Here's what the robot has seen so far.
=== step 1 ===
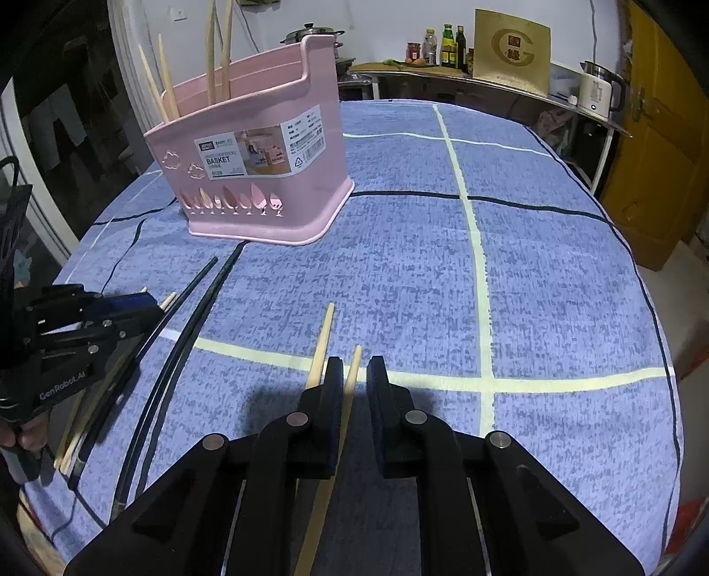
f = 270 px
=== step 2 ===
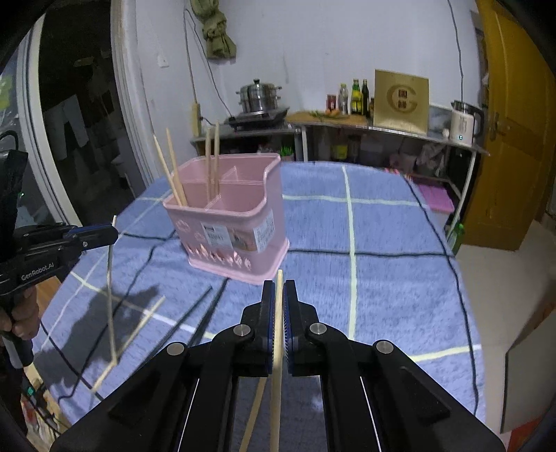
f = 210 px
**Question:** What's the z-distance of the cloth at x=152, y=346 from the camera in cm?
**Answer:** I'd say 20.8 cm.

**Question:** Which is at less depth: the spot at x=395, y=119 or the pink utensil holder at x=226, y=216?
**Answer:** The pink utensil holder at x=226, y=216 is nearer.

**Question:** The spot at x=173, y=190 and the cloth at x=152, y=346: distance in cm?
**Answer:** Straight line: 21.4 cm.

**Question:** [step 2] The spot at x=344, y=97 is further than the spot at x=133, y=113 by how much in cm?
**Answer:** The spot at x=344, y=97 is 30.6 cm farther back.

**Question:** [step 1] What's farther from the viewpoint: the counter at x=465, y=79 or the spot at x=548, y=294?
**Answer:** I think the counter at x=465, y=79.

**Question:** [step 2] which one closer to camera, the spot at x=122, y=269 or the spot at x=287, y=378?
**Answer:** That would be the spot at x=287, y=378.

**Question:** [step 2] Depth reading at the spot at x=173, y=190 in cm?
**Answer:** Looks like 27.3 cm.

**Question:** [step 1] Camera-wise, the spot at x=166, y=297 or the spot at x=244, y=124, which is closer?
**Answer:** Looks like the spot at x=244, y=124.

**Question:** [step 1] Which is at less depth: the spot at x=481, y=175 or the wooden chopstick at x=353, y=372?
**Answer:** The wooden chopstick at x=353, y=372 is in front.

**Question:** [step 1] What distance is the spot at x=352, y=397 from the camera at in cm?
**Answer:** Close to 12.0 cm.

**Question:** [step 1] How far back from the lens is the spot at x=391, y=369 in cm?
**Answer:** It's 12.6 cm away.

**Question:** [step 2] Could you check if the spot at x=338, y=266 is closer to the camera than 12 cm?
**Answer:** No.

